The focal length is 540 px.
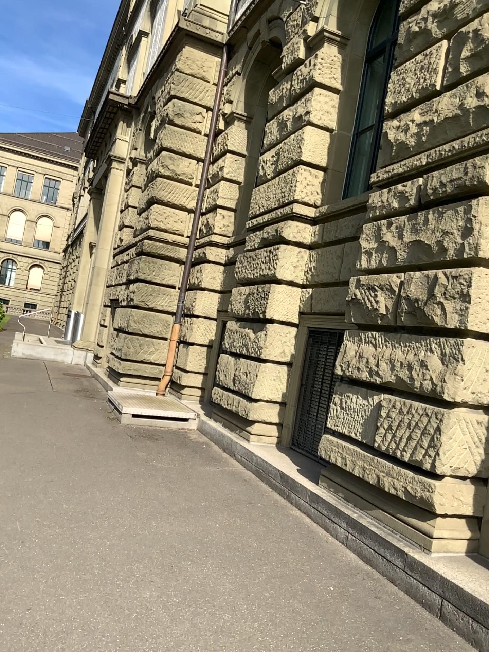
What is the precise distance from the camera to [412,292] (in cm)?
430

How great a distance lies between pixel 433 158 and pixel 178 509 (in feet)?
11.8

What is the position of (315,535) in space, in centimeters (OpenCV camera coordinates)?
(60, 179, 450)

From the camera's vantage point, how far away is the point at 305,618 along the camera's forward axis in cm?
312

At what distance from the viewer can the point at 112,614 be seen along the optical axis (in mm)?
2850

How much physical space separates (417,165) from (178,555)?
3.64 m

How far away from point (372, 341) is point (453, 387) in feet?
3.31

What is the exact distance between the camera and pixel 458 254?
3951 millimetres

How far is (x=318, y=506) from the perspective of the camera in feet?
15.9

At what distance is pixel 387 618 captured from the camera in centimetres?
325

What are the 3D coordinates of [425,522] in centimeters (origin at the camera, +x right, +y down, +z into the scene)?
(130, 146, 389)

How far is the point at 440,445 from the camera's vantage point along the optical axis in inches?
151

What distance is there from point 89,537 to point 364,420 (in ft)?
7.74

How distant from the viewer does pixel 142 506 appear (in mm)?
4488

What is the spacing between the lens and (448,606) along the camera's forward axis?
10.9 feet

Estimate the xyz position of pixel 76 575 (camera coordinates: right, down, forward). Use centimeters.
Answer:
(-98, 151, 319)
